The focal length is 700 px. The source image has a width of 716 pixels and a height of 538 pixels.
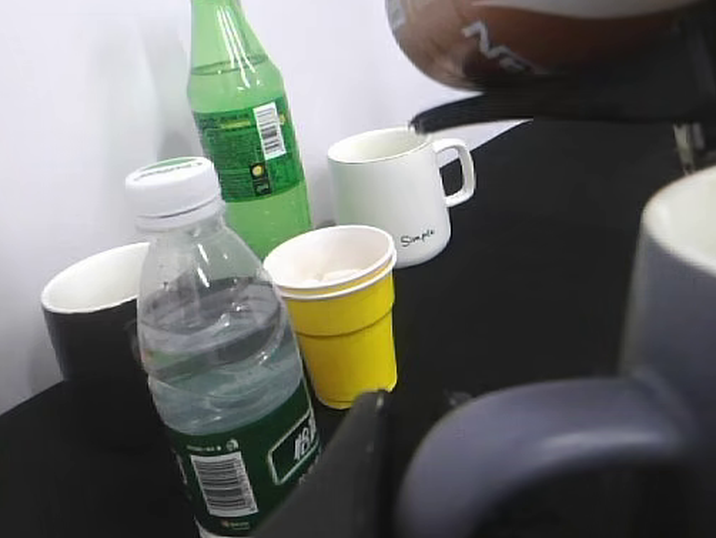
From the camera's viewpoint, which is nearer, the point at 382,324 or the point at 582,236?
the point at 382,324

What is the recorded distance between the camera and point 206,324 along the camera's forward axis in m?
0.260

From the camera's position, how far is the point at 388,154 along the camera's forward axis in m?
0.567

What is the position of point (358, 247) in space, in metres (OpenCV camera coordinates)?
(0.000, -0.012, 0.402)

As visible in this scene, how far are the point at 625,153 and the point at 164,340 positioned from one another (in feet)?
1.701

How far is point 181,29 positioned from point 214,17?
73 millimetres

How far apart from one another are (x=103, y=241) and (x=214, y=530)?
25.1 centimetres

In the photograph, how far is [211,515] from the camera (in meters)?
0.285

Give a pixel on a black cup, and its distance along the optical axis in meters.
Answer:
(90, 338), 0.365 meters

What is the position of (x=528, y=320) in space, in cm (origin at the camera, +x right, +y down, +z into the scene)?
(10.4, 3.1, 42.5)

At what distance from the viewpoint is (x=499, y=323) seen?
43.0 centimetres

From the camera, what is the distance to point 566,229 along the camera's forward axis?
1.731 ft

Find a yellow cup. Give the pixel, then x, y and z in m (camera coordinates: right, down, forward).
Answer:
(343,311), at (-0.007, 0.022, 0.355)

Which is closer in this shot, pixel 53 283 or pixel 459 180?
pixel 53 283

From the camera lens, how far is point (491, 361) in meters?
0.396

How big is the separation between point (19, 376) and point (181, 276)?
0.250 metres

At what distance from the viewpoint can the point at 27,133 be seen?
17.01 inches

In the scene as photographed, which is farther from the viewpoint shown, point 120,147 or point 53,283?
point 120,147

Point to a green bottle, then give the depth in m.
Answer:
(241, 100), 0.431 m

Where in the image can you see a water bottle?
(218, 367)

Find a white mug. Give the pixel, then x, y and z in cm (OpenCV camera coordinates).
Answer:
(394, 194), at (2.7, -5.4, 51.0)

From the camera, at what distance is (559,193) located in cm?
59.0
